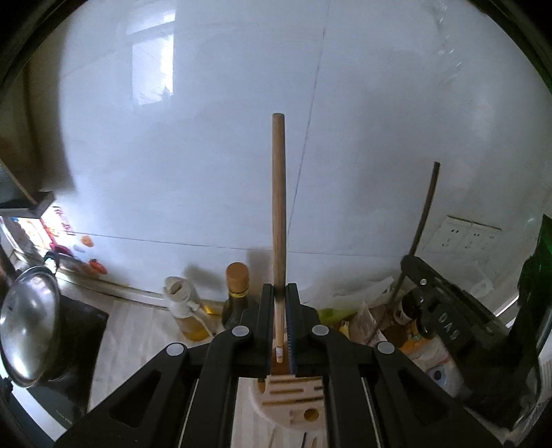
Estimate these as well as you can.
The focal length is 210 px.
(1) Does the spot at pixel (422, 215) appear deeper in the image than the slotted utensil holder at (293, 396)?
Solution: yes
(2) Does the spot at pixel (326, 82) appear deeper in the image than the bare white wall at (207, 138)?
Solution: no
(3) Does the spot at pixel (204, 184) appear deeper in the image than the spot at pixel (427, 260)?
Solution: no
(4) Does the spot at pixel (377, 337) appear deeper in the image than the spot at pixel (102, 192)?
Solution: yes
(5) How far is the spot at pixel (379, 88) from where the picture was taken? A rough figure will do.
Solution: around 16 cm
